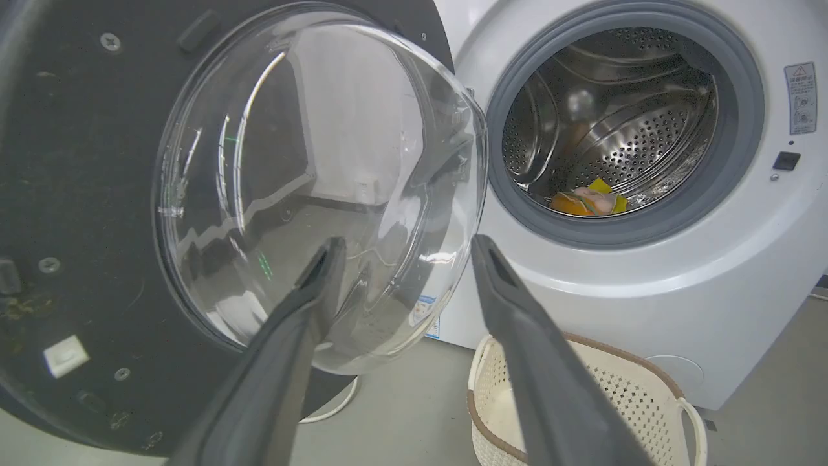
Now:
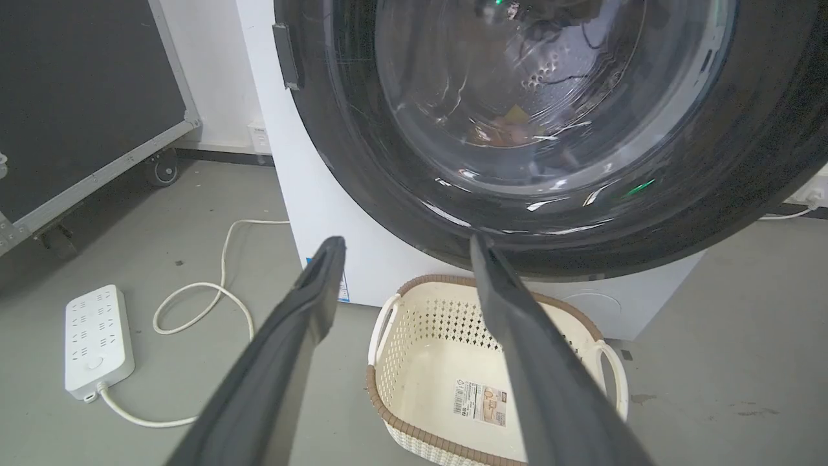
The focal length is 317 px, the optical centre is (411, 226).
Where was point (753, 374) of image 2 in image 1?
out of view
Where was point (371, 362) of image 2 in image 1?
[471, 387]
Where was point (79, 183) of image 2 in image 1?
hidden
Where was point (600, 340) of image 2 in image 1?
[681, 398]
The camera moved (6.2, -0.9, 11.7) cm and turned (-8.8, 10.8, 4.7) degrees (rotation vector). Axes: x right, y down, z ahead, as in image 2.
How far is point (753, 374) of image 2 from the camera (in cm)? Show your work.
Match in image 1: out of view, so can't triangulate
Depth ≈ 53.2 cm
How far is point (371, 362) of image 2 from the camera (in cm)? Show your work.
Match in image 1: (471, 387)
Lens distortion: small
Corrected for the turn = (471, 387) rotated by (8.8, -10.8, -4.7) degrees = (419, 325)
Shift in x = 419 - 371 = 48 px
Pixels from centre = 419 - 411 = 8 px
Depth = (focal length · move right - pixels from centre · move ahead) / shift = (317 · 6.2 - 8 · 11.7) / 48 = (1965.4 - 93.6) / 48 = 1871.8 / 48 = 39.0 cm
